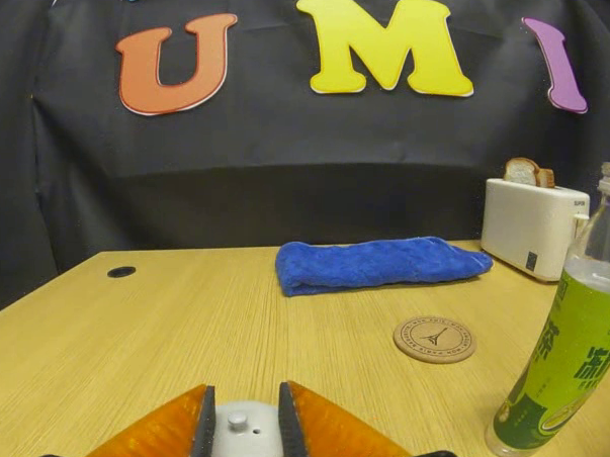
Operator: At what distance from the camera does the towel seen at <381, 262> appear? A rough figure will do.
Robot: 0.46 m
Operator: Guess how far the lid seen at <244, 427> is from the lens. A rough figure will do.
Robot: 0.11 m
Operator: So which is further, the coaster seen at <433, 339> or the spot at pixel <331, 156>?
Robot: The spot at pixel <331, 156>
Operator: closer to camera: the spot at pixel <389, 410> or the spot at pixel <100, 62>?
Robot: The spot at pixel <389, 410>
Operator: How far does the camera sit from the spot at pixel <4, 297>? A rough figure will do.
Robot: 0.52 m
Operator: In this picture, how far from the camera is the spot at pixel <1, 347>? A rough figure will do.
Robot: 0.22 m
Operator: So how far away from us is the spot at pixel <400, 72> in this picture? A rough figure will do.
Robot: 0.56 m
Operator: What's the straight distance from the spot at pixel <331, 156> over to the lid seen at <244, 427>? A rough figure will do.
Robot: 0.56 m
